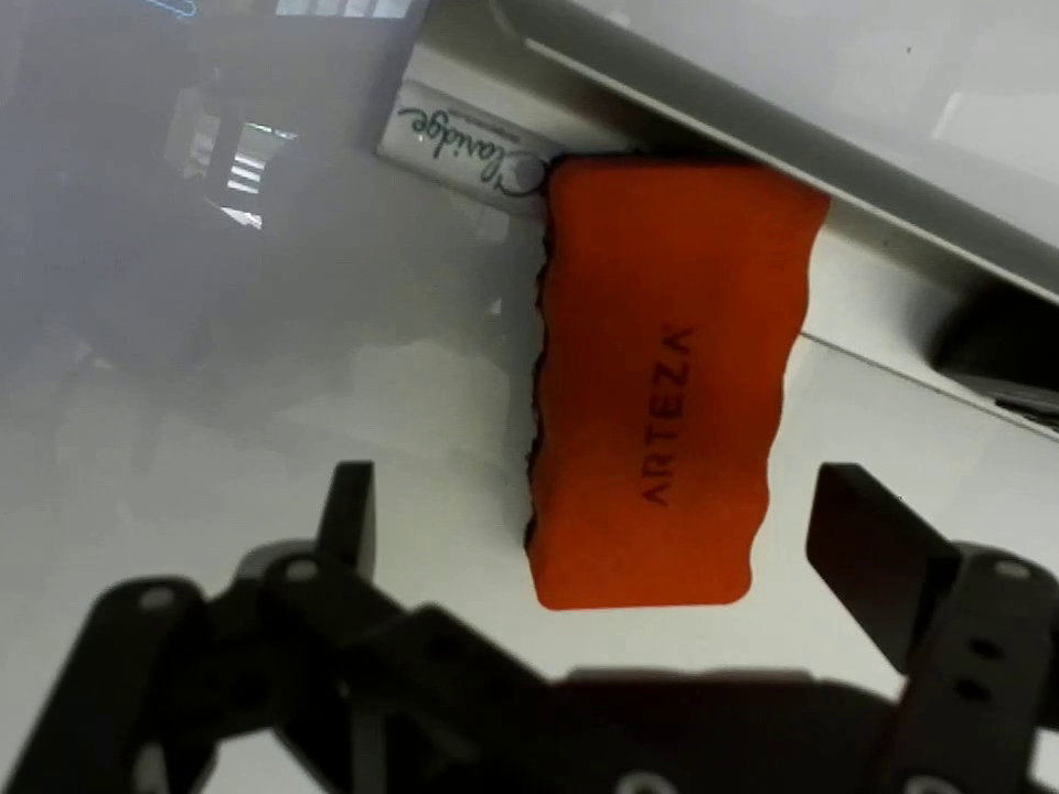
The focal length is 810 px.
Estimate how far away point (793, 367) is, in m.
0.219
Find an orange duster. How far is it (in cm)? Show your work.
Pixel: (674, 277)
Edge pixels: (534, 377), (782, 394)
Size in the image = √((782 − 534)² + (394 − 377)²) = 249 px
Actual size ≈ 5.5 cm
Distance from the camera = focal length × actual size ÷ size in the image = 810 × 5.5 ÷ 249 = 17.9 cm
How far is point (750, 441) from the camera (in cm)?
18.5
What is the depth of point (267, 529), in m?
0.222
